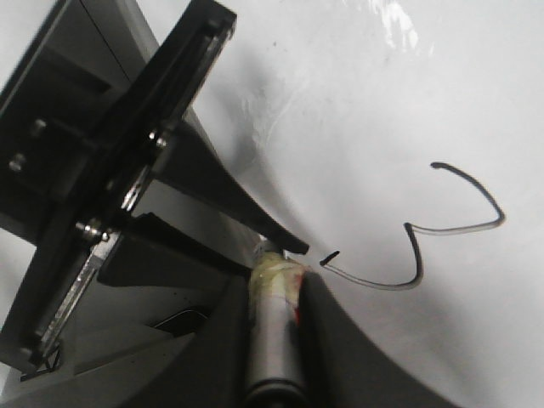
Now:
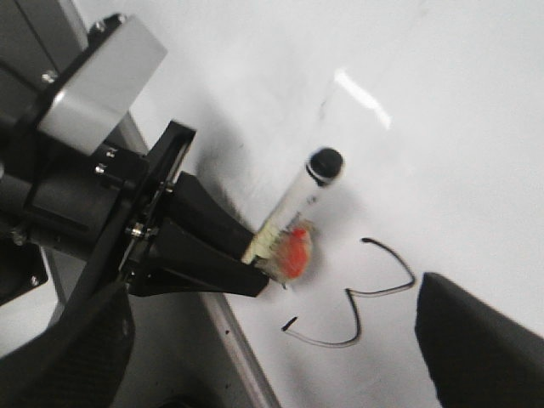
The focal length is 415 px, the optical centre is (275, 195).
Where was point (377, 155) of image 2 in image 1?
[468, 54]
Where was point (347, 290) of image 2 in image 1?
[407, 225]
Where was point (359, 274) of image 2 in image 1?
[425, 206]
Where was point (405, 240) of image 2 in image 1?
[494, 167]
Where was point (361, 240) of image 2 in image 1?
[431, 165]
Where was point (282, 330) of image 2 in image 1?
[320, 264]
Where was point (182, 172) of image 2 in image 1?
moved
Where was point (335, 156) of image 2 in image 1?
moved
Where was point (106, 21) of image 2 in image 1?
moved
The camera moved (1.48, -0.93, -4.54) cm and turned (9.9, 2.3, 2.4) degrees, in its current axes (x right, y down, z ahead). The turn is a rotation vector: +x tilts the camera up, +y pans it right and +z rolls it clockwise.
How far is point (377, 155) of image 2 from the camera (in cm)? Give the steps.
In image 1: (468, 54)
Lens distortion: small
Corrected for the turn = (468, 54) rotated by (-9.9, -2.3, -2.4) degrees = (436, 125)
Parallax in x = 436 - 377 = 59 px
Pixels from centre = 436 - 275 = 161 px
Depth = (focal length * move right - pixels from centre * move ahead) / parallax = (415 * 1.48 - 161 * (-4.54)) / 59 = (614.2 - (-730.94)) / 59 = 1345.14 / 59 = 22.8 cm
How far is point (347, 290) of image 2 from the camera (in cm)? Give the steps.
In image 1: (407, 225)
Lens distortion: small
Corrected for the turn = (407, 225) rotated by (-9.9, -2.3, -2.4) degrees = (395, 293)
Parallax in x = 395 - 347 = 48 px
Pixels from centre = 395 - 275 = 120 px
Depth = (focal length * move right - pixels from centre * move ahead) / parallax = (415 * 1.48 - 120 * (-4.54)) / 48 = (614.2 - (-544.8)) / 48 = 1159 / 48 = 24.1 cm
